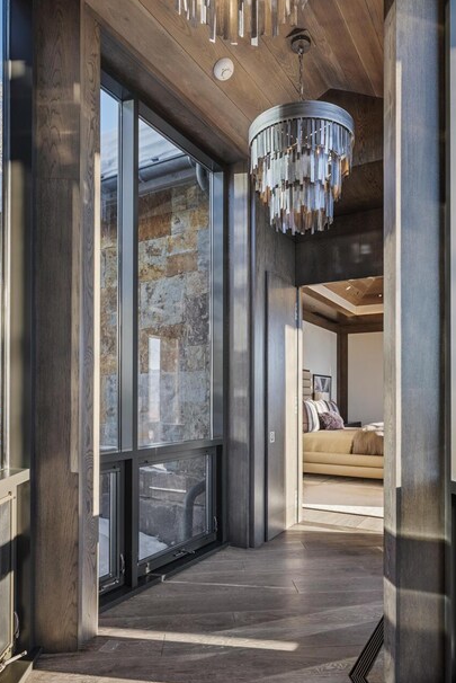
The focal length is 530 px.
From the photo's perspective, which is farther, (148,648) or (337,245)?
(337,245)

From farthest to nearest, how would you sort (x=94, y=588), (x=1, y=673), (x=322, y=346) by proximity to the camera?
(x=322, y=346), (x=94, y=588), (x=1, y=673)

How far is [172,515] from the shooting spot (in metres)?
3.55

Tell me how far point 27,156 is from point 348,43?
75.0 inches

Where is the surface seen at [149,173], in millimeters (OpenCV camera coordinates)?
(-502, -1067, 3581)

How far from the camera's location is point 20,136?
8.11ft

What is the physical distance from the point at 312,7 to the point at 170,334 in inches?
78.9

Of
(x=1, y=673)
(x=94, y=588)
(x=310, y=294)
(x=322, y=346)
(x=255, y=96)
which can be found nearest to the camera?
(x=1, y=673)

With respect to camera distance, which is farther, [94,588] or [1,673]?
[94,588]

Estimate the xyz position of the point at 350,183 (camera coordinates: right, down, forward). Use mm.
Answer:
(984, -1240, 4323)

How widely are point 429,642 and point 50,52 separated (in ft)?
9.76

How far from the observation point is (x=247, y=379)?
4.04m

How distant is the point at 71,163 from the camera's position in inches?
98.9

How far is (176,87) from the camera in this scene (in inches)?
132

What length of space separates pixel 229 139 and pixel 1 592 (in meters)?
3.18

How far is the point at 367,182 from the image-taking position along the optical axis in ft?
14.1

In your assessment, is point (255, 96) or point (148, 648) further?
point (255, 96)

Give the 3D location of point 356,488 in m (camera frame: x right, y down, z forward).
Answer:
(1.70, 1.96, 6.76)

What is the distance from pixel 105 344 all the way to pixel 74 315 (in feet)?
1.97

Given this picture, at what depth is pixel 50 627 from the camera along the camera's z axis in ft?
7.53

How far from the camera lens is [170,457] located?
11.4ft

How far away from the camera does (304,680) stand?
78.7 inches

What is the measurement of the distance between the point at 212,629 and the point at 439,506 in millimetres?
1306
